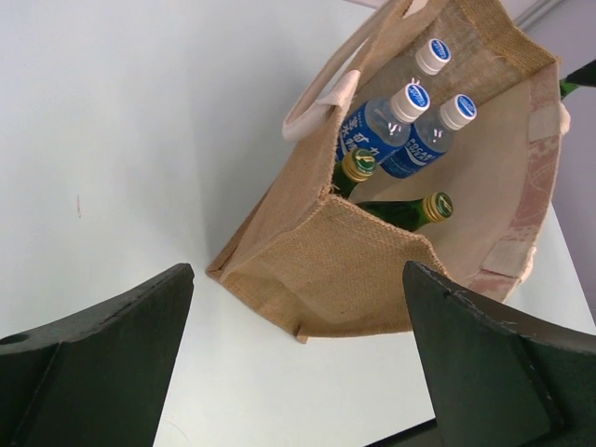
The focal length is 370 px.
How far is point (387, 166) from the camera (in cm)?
44.1
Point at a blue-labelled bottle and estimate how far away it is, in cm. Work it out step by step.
Position in the image: (377, 128)
Edge pixels: (363, 104), (400, 148)
Size in the image = √((400 − 363)² + (148 − 104)²) = 57 px
Physical size ≈ 5.8 cm
Depth = focal length × physical size / size in the image = 370 × 5.8 / 57 = 37.6 cm
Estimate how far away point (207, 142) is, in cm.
46.2
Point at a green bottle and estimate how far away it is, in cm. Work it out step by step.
Position in the image: (357, 167)
Edge pixels: (341, 160), (361, 181)
Size in the image = √((361 − 341)² + (181 − 160)²) = 29 px
Physical size ≈ 2.5 cm
Depth = focal length × physical size / size in the image = 370 × 2.5 / 29 = 31.9 cm
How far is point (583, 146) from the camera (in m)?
0.750
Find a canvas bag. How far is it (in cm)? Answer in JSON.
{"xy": [313, 263], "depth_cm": 28.3}
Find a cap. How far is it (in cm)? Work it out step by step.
Position in the image: (411, 101)
Edge pixels: (395, 115), (425, 91)
Size in the image = √((425 − 395)² + (115 − 91)²) = 38 px
Physical size ≈ 3.6 cm
Depth = focal length × physical size / size in the image = 370 × 3.6 / 38 = 35.1 cm
